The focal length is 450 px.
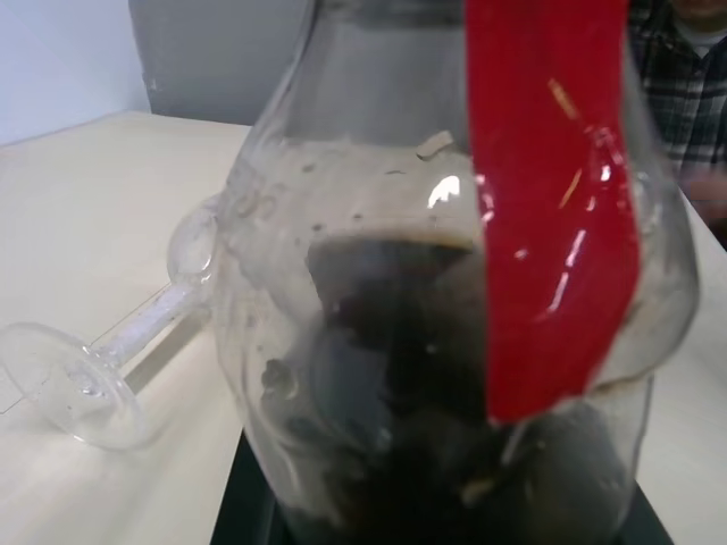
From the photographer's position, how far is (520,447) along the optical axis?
0.061 meters

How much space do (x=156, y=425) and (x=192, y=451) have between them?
0.083 feet

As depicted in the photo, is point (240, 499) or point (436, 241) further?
point (436, 241)

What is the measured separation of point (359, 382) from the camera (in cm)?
9.1

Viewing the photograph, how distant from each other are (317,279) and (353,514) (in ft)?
0.359

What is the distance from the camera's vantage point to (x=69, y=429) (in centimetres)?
20.3

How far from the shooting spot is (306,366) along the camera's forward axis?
13.0 centimetres

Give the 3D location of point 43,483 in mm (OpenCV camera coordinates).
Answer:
(-131, 84, 182)

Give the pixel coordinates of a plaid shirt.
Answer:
(680, 68)

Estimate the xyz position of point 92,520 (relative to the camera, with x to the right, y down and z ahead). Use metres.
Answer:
(-0.103, 0.092, 0.169)

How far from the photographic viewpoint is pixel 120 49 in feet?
2.261

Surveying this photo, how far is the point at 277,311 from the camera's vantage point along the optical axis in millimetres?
161

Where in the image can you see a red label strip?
(550, 204)

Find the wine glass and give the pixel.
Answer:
(101, 363)

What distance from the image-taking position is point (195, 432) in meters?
0.203

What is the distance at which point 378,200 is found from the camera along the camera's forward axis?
18.8 centimetres

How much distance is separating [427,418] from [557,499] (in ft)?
0.065

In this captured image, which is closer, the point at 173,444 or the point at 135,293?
the point at 173,444

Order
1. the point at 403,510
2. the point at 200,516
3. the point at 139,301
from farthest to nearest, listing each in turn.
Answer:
the point at 139,301 > the point at 200,516 > the point at 403,510

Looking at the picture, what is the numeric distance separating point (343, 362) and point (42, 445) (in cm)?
17.3
